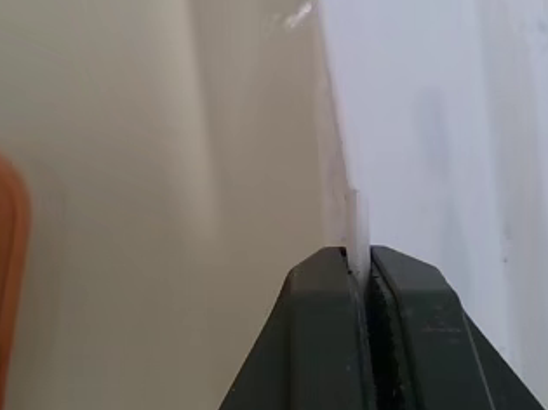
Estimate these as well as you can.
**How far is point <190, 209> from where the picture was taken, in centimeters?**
About 16.6 cm

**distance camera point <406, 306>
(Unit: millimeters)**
About 75 mm

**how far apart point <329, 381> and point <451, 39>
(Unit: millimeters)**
About 110 mm

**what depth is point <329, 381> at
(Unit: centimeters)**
About 6.6 cm

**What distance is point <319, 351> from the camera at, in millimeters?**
About 69 mm

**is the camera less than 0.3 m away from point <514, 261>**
Yes

